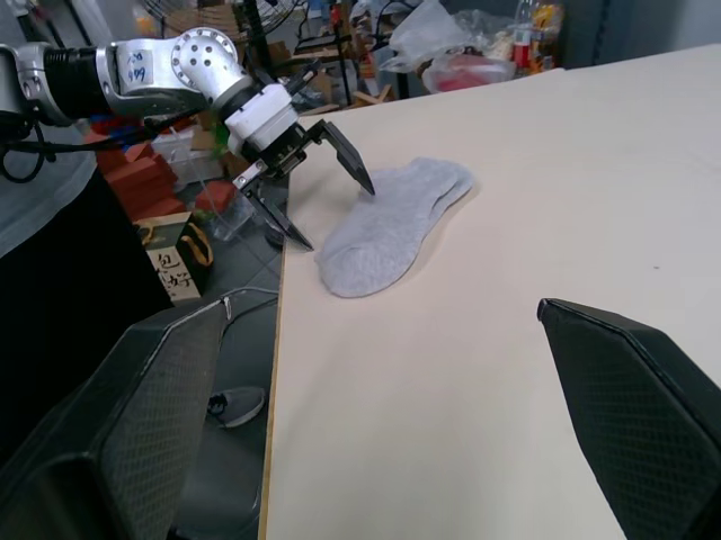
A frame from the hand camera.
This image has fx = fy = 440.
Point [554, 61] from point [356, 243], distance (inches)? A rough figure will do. 37 inches
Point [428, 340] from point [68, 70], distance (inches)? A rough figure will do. 14 inches
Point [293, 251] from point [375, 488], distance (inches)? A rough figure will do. 9 inches
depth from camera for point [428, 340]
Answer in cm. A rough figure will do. 28 centimetres
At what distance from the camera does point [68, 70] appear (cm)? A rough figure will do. 35 centimetres
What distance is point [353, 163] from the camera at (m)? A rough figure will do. 0.40 metres
